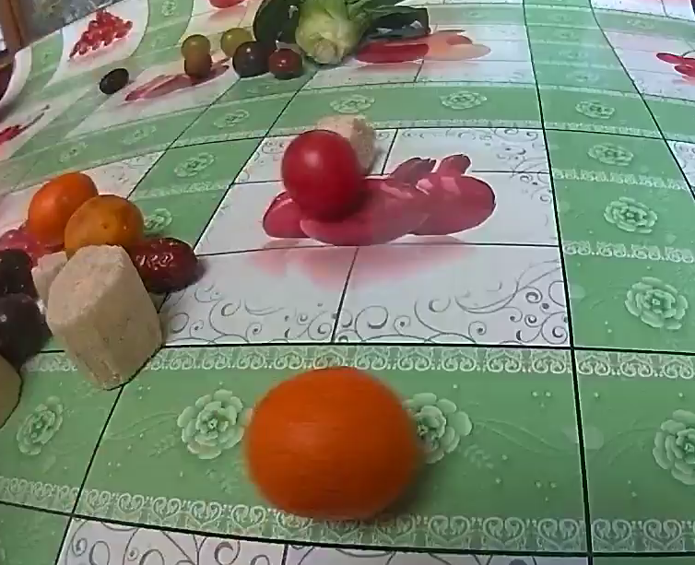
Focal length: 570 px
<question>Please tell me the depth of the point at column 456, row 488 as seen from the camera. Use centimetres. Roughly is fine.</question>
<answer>12 cm</answer>
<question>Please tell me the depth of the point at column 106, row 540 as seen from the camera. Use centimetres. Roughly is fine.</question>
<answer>12 cm</answer>
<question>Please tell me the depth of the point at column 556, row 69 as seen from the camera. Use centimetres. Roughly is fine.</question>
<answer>31 cm</answer>
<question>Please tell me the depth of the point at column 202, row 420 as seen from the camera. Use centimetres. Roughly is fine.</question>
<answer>15 cm</answer>
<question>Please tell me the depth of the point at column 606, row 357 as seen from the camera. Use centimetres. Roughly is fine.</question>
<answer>14 cm</answer>
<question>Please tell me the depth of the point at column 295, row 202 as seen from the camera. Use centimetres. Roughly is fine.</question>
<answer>21 cm</answer>
